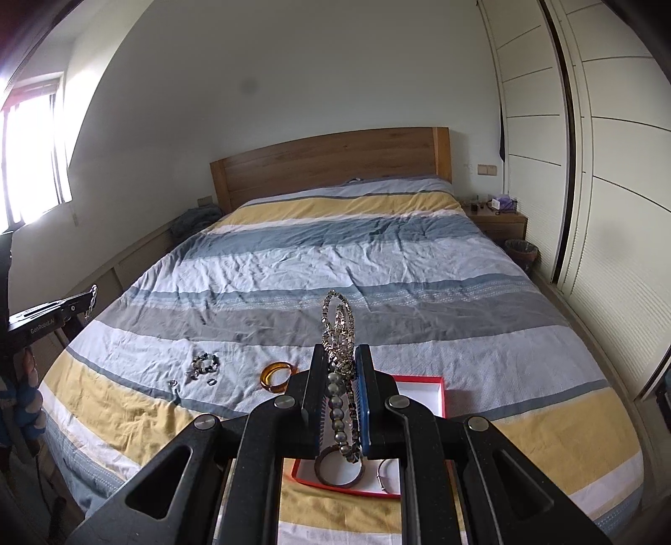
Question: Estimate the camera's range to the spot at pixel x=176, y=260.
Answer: Somewhere near 119.3 cm.

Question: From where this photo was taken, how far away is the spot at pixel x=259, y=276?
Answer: The spot at pixel x=259, y=276 sits about 89.8 cm away.

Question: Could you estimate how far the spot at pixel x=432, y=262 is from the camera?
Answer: 82.7 cm.

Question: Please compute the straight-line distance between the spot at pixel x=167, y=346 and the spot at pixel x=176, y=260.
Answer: 79.1 cm or so.

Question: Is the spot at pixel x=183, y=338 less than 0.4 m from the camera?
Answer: nope

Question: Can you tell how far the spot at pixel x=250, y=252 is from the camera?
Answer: It's 111.2 cm away.

